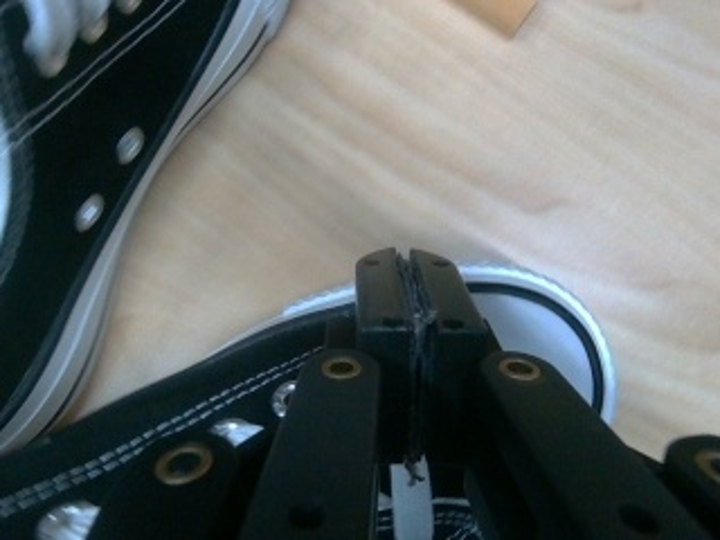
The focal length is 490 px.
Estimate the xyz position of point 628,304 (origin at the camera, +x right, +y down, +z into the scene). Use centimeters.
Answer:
(10.0, 1.3, 18.3)

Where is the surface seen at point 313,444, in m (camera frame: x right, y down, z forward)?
(-0.006, 0.021, 0.058)

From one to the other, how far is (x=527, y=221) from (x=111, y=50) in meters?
0.145

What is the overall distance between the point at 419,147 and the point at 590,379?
0.102 metres

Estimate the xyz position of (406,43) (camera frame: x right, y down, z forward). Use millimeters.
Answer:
(18, -89, 193)

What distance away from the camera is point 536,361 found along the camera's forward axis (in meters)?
0.076

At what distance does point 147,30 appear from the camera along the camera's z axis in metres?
0.129

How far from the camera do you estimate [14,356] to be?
0.128m

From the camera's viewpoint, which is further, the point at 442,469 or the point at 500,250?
the point at 500,250

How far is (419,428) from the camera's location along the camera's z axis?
0.085 metres

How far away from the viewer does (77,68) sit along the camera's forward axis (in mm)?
113

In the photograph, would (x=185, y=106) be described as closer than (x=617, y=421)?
Yes

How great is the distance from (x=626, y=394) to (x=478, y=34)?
15.0 cm

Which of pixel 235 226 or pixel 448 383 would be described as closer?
pixel 448 383

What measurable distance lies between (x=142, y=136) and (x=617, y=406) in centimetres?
18.0

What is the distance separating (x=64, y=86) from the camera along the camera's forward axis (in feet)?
0.365

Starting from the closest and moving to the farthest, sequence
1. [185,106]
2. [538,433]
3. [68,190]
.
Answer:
[538,433] → [68,190] → [185,106]

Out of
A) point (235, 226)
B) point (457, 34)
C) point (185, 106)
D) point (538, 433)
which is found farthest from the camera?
point (457, 34)

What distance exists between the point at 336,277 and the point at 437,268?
7.1cm

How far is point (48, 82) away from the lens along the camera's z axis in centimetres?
10.7

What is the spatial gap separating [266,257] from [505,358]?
11.2 cm

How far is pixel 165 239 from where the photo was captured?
17.0 cm

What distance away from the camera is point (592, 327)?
0.168 metres
